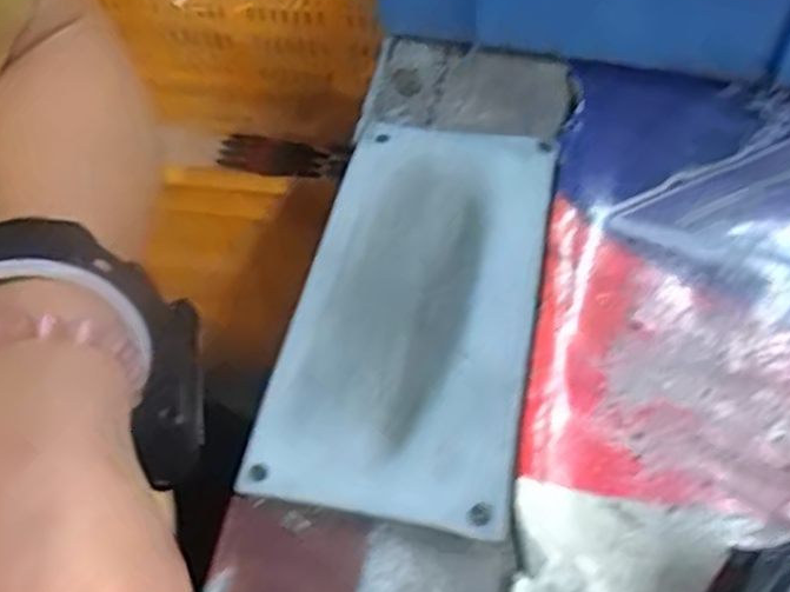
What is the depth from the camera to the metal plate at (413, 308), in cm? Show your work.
Opposite edges: (450, 131), (376, 519)
Real span across the line of sight: about 16.2 cm
Span in the image = sqrt((450 - 376)^2 + (519 - 131)^2) = 395 px
Focal length: about 840 px
Depth = focal length * real span / span in the image = 840 * 16.2 / 395 = 34.5 cm
